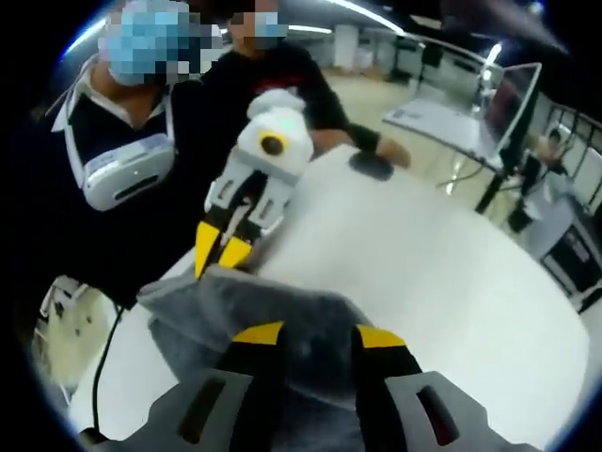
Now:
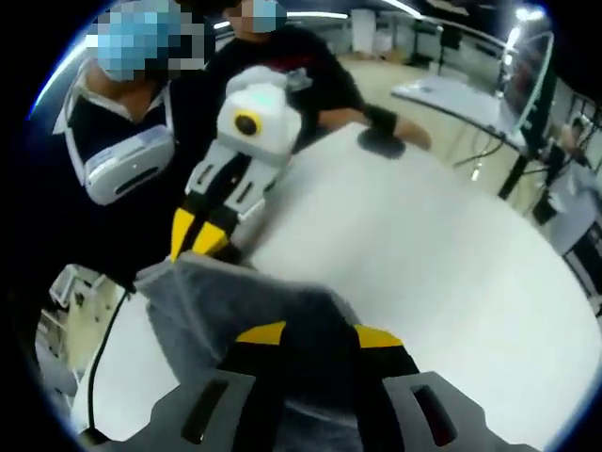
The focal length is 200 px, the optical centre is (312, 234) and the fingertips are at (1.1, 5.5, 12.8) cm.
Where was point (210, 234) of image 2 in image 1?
[237, 249]
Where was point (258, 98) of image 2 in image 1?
[281, 121]
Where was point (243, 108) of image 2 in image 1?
[268, 130]
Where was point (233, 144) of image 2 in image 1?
[254, 162]
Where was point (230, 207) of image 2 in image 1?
[254, 222]
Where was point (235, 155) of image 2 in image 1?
[252, 173]
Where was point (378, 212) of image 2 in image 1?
[373, 229]
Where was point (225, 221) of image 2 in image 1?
[248, 236]
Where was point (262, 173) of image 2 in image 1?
[280, 191]
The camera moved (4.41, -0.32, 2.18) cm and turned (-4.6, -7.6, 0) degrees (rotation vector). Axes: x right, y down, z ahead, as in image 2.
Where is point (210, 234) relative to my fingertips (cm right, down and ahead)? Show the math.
Same point in image 1: (237, 249)
Lens distortion: too large to triangulate
Estimated depth ≈ 16.0 cm
Right of the camera ≈ -9.1 cm
Down from the camera ≈ 0.0 cm
Offset = (right, down, depth) − fingertips = (-9.1, 0.0, 16.0) − (1.1, 5.5, 12.8) = (-10.2, -5.5, 3.2) cm
Between the fingers? no
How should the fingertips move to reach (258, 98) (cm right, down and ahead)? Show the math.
Same point in image 1: (281, 121)
Lens distortion: too large to triangulate
Estimated depth ≈ 13.5 cm
Right of the camera ≈ -4.6 cm
Down from the camera ≈ -11.5 cm
Offset = (right, down, depth) − fingertips = (-4.6, -11.5, 13.5) − (1.1, 5.5, 12.8) = (-5.7, -17.0, 0.7) cm
Between the fingers? no
